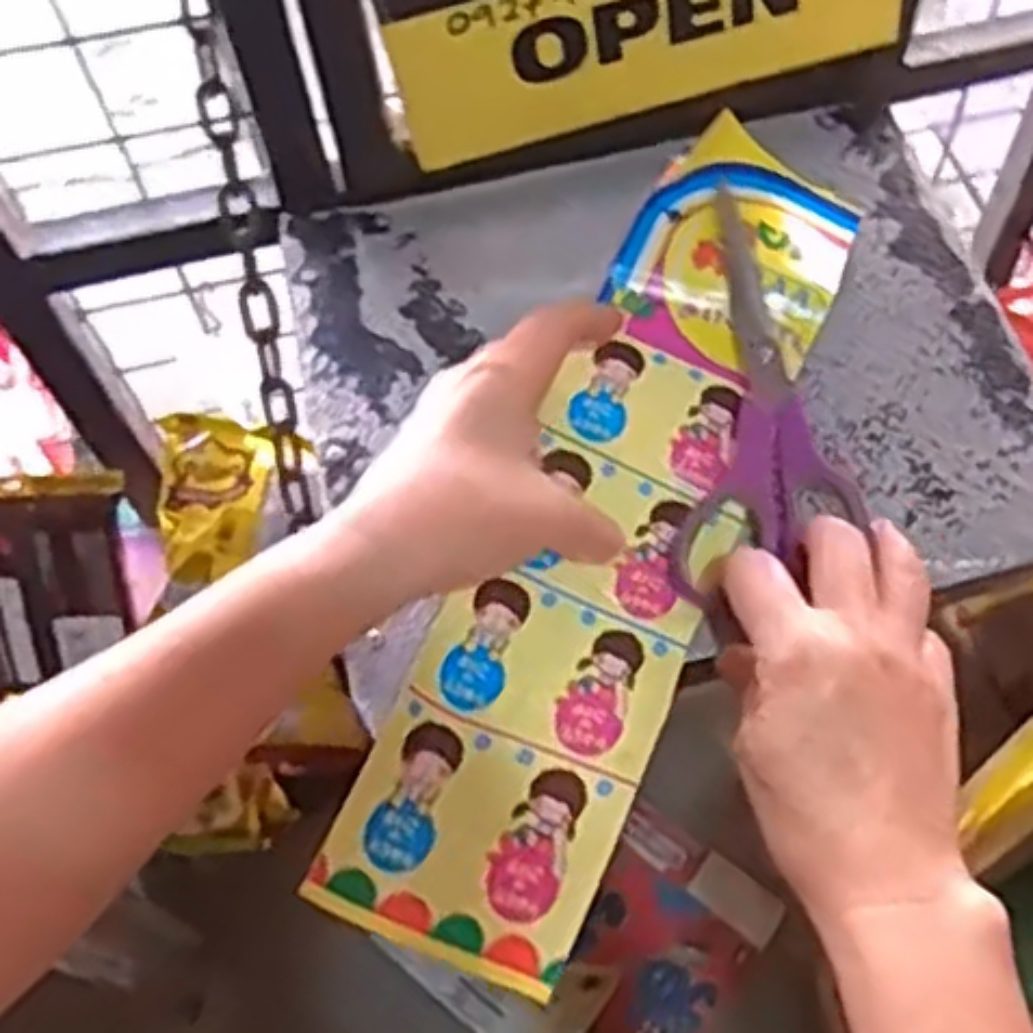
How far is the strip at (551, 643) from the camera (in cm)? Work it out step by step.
Edges: (798, 171), (421, 953)
Physical size ≈ 33.5 cm
Size in the image = √((798 - 421)² + (953 - 171)²) = 868 px
Focal length ≈ 1230 px
Depth = focal length × physical size / size in the image = 1230 × 33.5 / 868 = 47.5 cm
